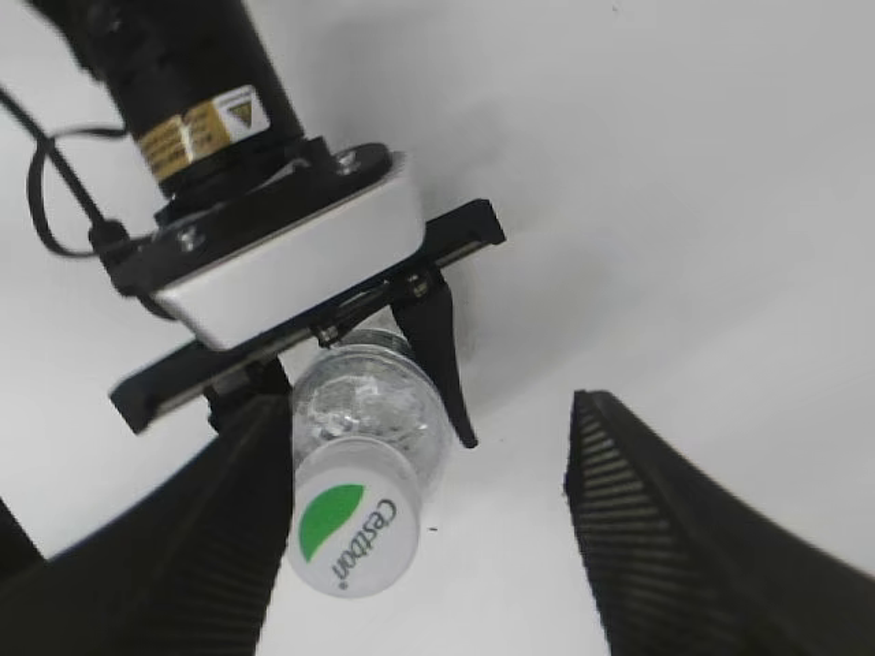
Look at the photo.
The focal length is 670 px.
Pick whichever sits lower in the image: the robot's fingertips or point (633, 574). point (633, 574)
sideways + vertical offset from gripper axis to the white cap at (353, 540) 18 mm left; 36 mm down
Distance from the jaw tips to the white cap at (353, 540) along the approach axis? 14 mm
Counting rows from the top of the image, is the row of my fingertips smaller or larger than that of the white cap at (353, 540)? smaller
